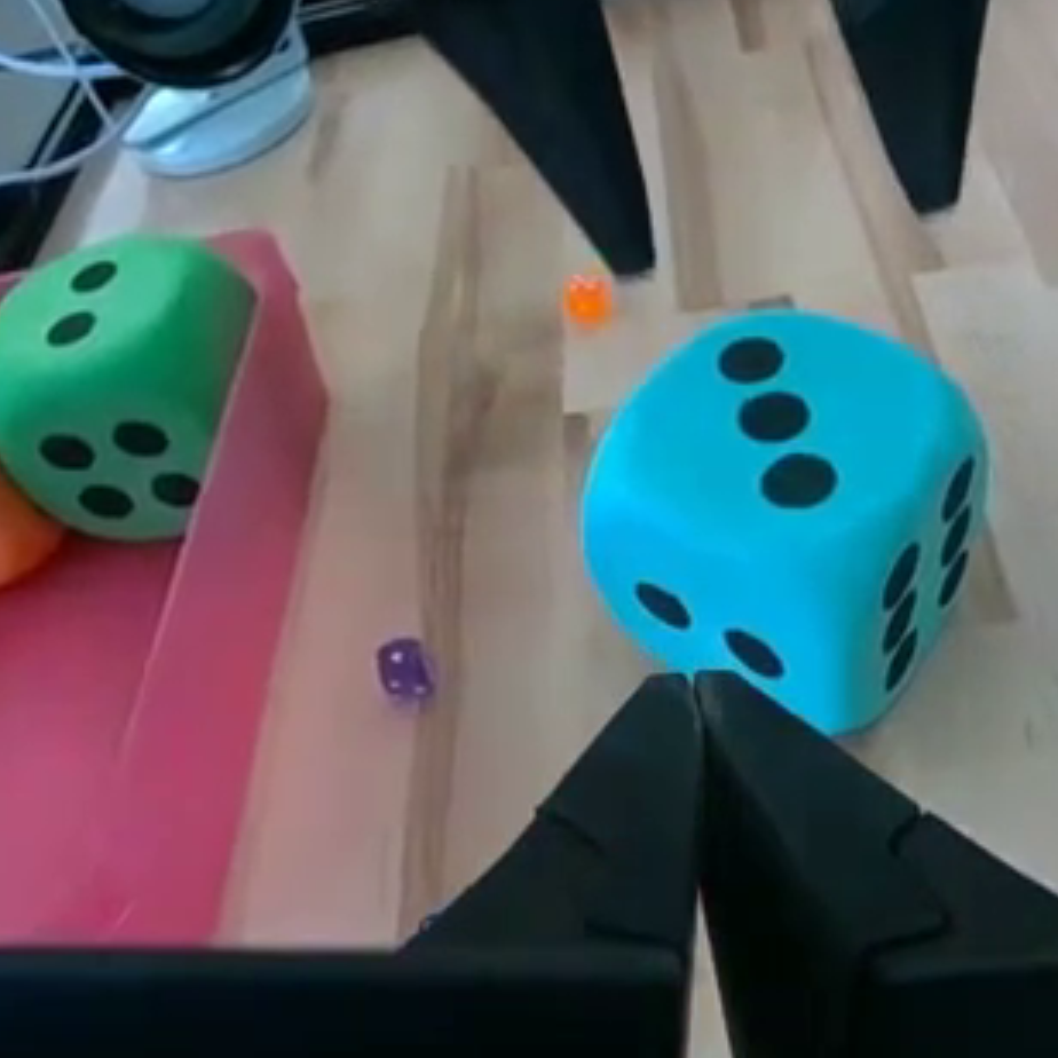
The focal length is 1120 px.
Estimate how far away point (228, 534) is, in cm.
32.8
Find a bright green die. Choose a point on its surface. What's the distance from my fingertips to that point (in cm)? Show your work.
Where the fingertips would meet: pixel (697, 713), depth ~ 11.0 cm
Bright green die: pixel (115, 338), depth ~ 34.6 cm
Ahead = object depth - fingertip depth = 34.6 - 11.0 = 23.6 cm
Right of the fingertips ~ -15.9 cm
Down from the fingertips ~ -7.5 cm
Straight-line distance = sqrt(ahead**2 + right**2 + down**2) = sqrt(23.6**2 + (-15.9)**2 + (-7.5)**2) = 29.4 cm
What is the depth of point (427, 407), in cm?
41.6
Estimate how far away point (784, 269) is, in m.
0.425
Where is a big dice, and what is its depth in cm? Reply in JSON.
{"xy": [784, 486], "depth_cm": 25.3}
